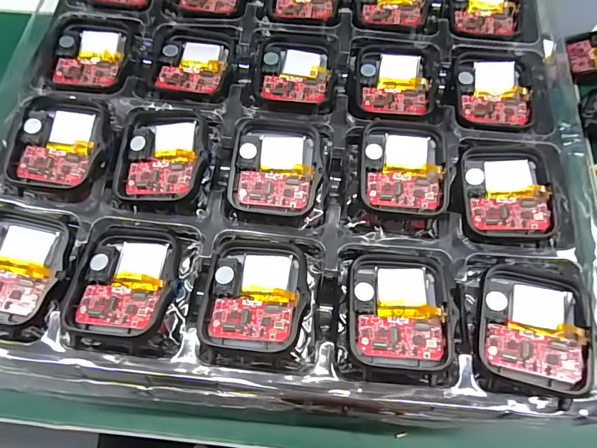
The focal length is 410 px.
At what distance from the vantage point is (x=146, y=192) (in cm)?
17.3

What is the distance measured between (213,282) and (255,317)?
2.2 centimetres

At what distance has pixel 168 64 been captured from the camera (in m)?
0.200

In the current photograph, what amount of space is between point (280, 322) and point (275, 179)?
2.42 inches

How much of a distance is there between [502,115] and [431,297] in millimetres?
98

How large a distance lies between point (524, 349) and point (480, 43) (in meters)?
0.151

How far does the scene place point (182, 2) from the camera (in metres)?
0.218

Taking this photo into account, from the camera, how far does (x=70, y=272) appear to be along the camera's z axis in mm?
155

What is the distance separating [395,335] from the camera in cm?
14.9

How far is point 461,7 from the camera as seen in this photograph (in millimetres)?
220

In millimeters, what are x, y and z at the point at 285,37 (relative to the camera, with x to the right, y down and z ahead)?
(-7, -95, 208)

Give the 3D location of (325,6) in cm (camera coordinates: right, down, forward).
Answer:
(1.4, -11.6, 21.8)

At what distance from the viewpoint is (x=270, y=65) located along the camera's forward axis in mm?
200

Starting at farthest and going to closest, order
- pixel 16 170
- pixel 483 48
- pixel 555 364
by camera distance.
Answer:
pixel 483 48
pixel 16 170
pixel 555 364

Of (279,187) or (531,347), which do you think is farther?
(279,187)

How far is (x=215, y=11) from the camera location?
8.57 inches

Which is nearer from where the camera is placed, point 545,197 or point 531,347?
point 531,347

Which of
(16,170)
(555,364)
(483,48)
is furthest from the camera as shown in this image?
(483,48)

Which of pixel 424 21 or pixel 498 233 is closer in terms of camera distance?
pixel 498 233

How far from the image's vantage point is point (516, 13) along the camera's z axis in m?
0.217

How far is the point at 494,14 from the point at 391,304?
16.9cm

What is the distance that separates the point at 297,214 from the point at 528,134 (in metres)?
0.112

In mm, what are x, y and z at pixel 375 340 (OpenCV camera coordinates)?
(28, 42, 148)
